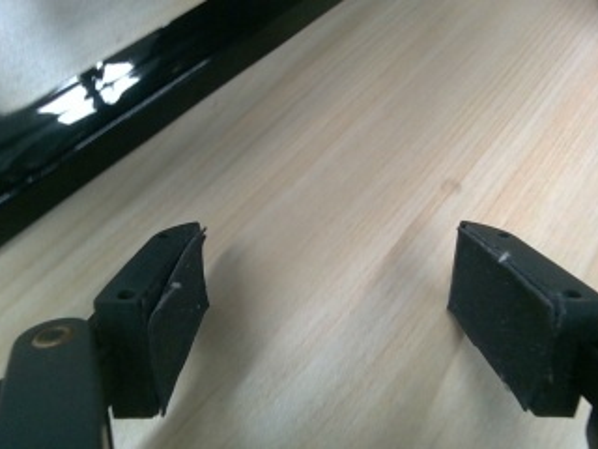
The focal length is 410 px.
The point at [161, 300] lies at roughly 6.9 centimetres from the camera.
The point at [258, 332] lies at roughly 10.3 centimetres from the camera.
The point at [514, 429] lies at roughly 9.4 centimetres from the camera.
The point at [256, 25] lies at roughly 14.8 centimetres from the camera.
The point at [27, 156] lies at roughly 11.3 centimetres from the camera.
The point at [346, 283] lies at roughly 11.1 centimetres from the camera.
